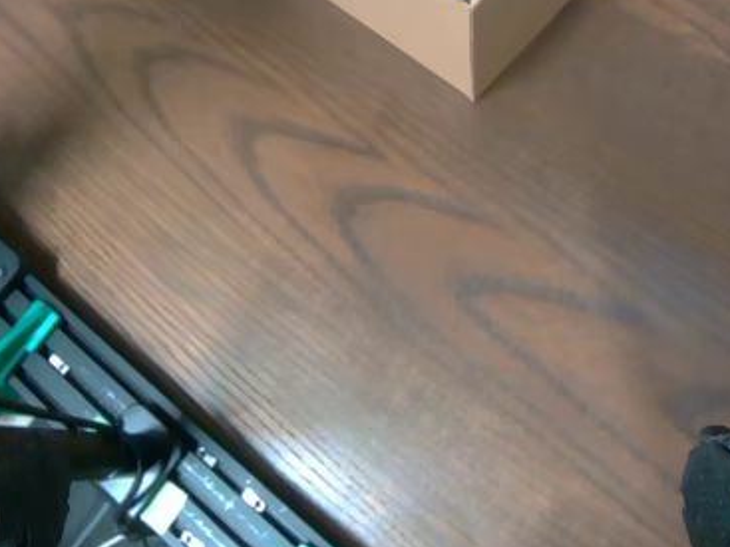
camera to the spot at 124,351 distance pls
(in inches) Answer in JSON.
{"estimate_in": 16.9}
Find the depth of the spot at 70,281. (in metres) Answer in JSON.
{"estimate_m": 0.450}
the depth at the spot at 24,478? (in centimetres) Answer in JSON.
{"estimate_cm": 8.6}
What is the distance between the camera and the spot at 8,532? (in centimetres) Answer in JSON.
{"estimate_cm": 8.4}
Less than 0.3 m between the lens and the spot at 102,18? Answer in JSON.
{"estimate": false}
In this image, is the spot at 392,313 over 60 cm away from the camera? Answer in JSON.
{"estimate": false}
